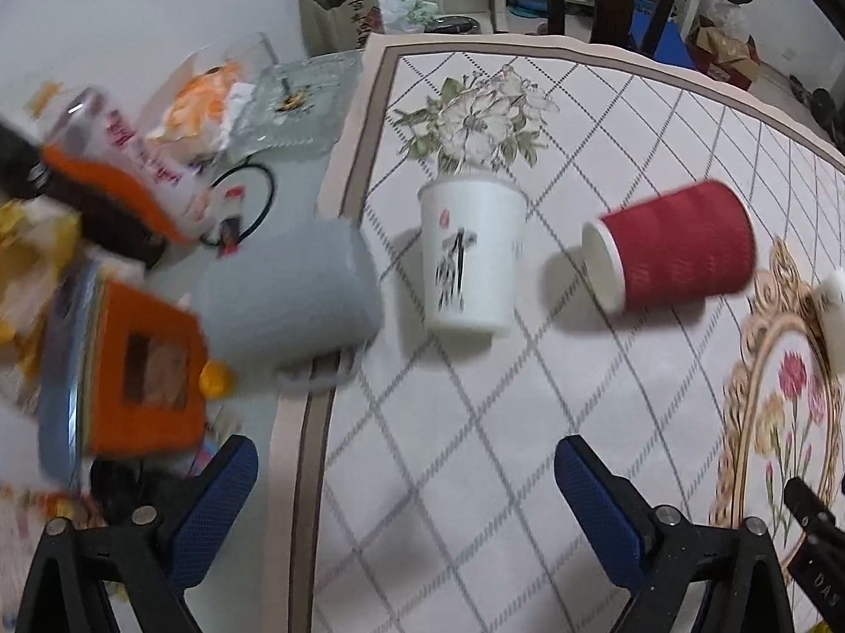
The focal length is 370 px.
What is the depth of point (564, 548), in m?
0.199
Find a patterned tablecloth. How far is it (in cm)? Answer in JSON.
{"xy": [520, 463], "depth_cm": 22.0}
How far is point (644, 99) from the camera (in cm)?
26.3
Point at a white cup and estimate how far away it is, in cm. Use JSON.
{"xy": [470, 255], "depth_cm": 19.6}
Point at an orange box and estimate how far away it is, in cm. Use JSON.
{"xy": [145, 368], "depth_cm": 21.2}
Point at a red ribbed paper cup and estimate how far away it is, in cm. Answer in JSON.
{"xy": [675, 249], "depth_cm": 16.7}
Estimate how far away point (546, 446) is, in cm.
21.9
